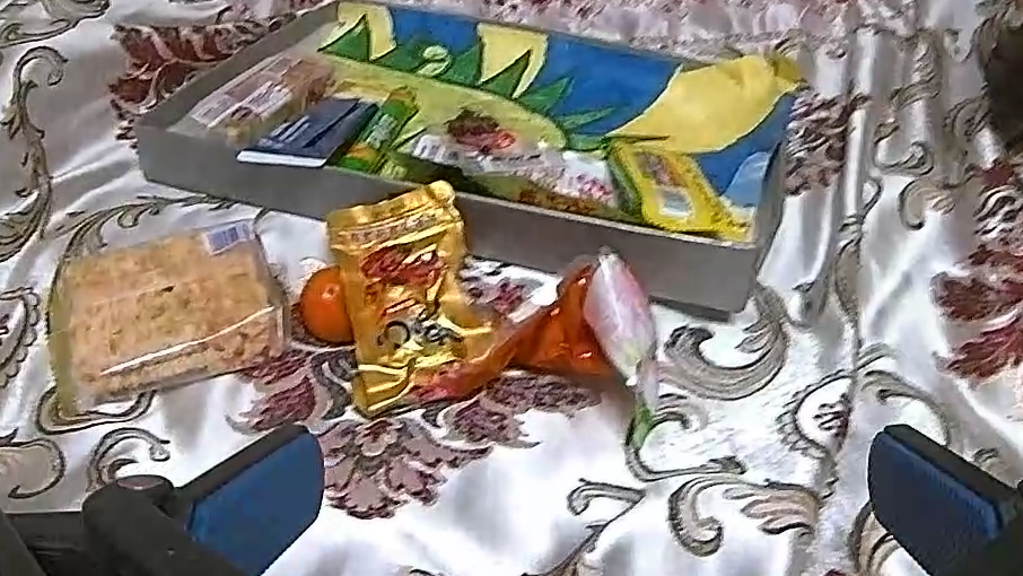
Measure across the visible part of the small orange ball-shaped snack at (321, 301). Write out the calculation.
True size ≈ 3.3 cm
Opposite edges: (315, 272), (330, 343)
Size in pixels = √((330 − 315)² + (343 − 272)²) = 73 px
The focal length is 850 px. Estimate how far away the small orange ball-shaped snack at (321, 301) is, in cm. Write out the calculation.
Distance = focal length × true size ÷ size in pixels = 850 × 3.3 ÷ 73 = 38.4 cm
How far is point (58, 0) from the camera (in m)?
0.49
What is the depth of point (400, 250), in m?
0.38
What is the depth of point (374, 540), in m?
0.27
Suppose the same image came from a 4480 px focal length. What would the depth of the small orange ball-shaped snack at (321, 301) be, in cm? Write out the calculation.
Distance = focal length × true size ÷ size in pixels = 4480 × 3.3 ÷ 73 = 202.5 cm
